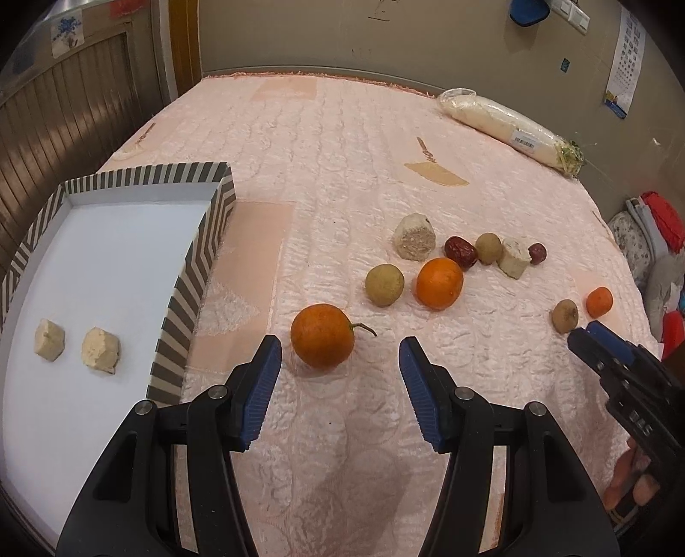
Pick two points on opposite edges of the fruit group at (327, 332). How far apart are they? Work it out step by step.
Actual size ≈ 3.2 cm
Opposite edges: (308, 307), (347, 358)
Size in pixels = √((347 - 308)² + (358 - 307)²) = 64 px
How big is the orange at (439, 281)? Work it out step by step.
Actual size ≈ 3.2 cm
Opposite edges: (427, 307), (451, 259)
Size in pixels = √((451 - 427)² + (307 - 259)²) = 54 px
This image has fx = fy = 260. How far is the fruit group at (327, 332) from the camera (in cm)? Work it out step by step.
Depth = focal length × actual size / size in pixels = 260 × 3.2 / 64 = 13.0 cm
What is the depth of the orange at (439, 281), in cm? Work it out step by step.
Depth = focal length × actual size / size in pixels = 260 × 3.2 / 54 = 15.4 cm
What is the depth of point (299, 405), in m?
0.124
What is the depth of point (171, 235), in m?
0.169
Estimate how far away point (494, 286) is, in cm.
18.3
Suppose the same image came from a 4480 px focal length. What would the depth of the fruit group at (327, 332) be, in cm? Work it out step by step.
Depth = focal length × actual size / size in pixels = 4480 × 3.2 / 64 = 224.0 cm
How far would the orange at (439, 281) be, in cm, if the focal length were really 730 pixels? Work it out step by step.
Depth = focal length × actual size / size in pixels = 730 × 3.2 / 54 = 43.3 cm
